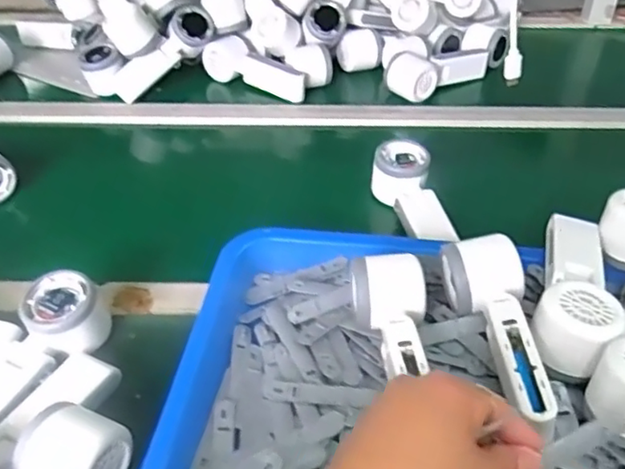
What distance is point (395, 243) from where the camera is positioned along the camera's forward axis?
22.95 inches

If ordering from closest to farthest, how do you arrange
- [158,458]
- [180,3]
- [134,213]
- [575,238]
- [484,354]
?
1. [158,458]
2. [484,354]
3. [575,238]
4. [180,3]
5. [134,213]

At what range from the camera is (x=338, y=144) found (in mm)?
1056

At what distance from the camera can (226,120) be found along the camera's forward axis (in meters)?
0.867

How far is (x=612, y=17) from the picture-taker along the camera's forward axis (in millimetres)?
1107

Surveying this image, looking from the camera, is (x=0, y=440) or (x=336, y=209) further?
(x=336, y=209)

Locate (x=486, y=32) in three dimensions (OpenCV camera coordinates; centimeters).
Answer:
(27.7, -32.1, 97.8)

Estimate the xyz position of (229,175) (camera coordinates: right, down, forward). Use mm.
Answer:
(-144, -103, 1078)

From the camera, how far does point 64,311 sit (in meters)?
0.491

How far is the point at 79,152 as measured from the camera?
3.001ft

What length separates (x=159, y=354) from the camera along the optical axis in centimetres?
54.4

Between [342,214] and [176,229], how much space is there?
0.981 feet

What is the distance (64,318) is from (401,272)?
26.7cm

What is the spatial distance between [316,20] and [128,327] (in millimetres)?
550

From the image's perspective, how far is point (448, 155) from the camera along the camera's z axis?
52.31 inches

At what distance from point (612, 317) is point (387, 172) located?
0.291 metres

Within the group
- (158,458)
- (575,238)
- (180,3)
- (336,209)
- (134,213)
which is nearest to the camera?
(158,458)

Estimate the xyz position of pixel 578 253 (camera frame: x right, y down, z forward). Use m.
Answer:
(0.220, 0.016, 0.507)

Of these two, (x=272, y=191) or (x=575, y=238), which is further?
(x=272, y=191)

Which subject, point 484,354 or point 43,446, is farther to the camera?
point 484,354

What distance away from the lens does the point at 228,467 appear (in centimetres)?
42.4

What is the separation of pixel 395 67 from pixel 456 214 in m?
0.595

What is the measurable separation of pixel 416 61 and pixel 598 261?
45.5 cm
